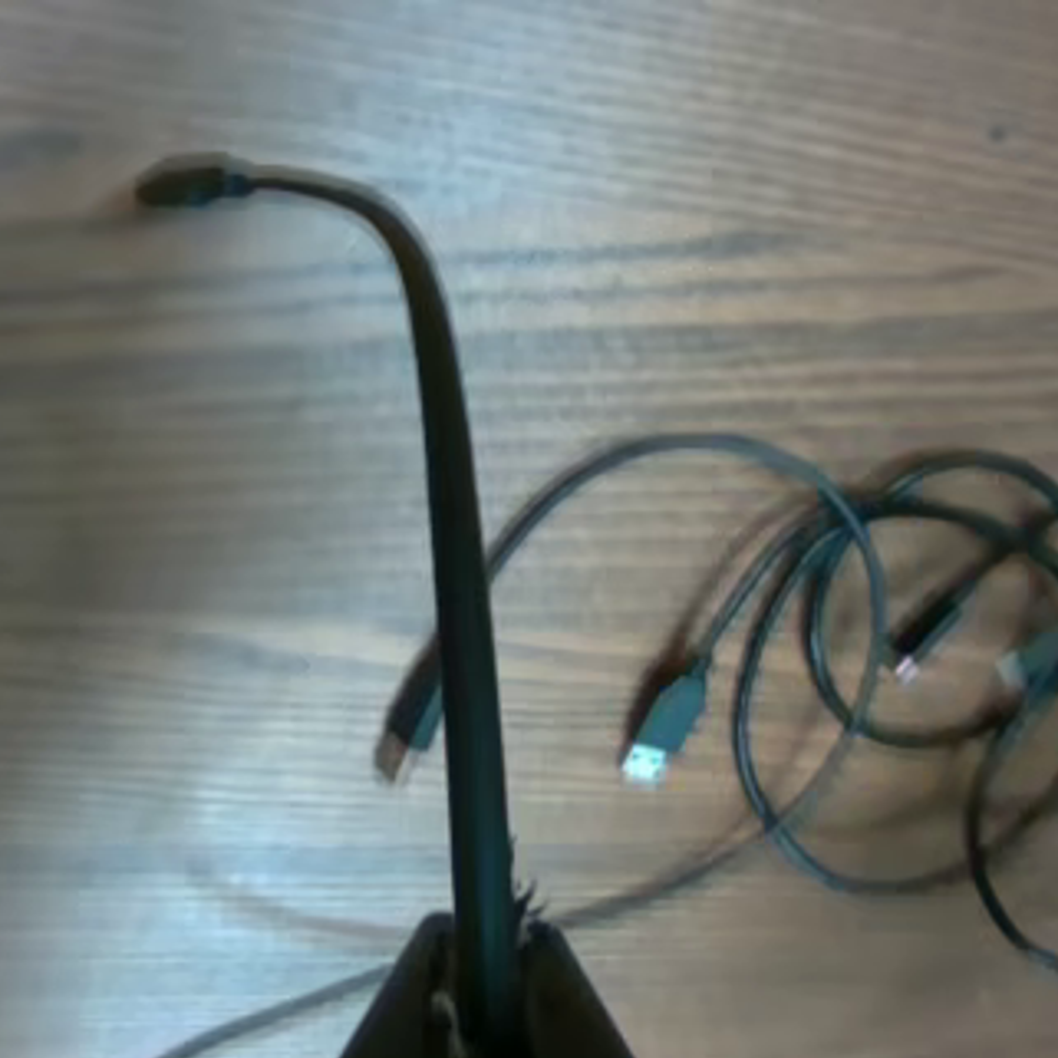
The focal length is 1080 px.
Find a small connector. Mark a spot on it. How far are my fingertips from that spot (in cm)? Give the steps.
Where the fingertips would meet: pixel (494, 972), depth ≈ 9.5 cm
Small connector: pixel (674, 713), depth ≈ 32.6 cm
Forward = object depth - fingertip depth = 32.6 - 9.5 = 23.1 cm
Right of the fingertips ≈ 5.2 cm
Down from the fingertips ≈ 0.3 cm
Total distance = √(forward² + right² + down²) = √(23.1² + 5.2² + 0.3²) = 23.7 cm
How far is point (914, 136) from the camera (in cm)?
29.9
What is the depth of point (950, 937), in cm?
39.4
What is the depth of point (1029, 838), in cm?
38.8
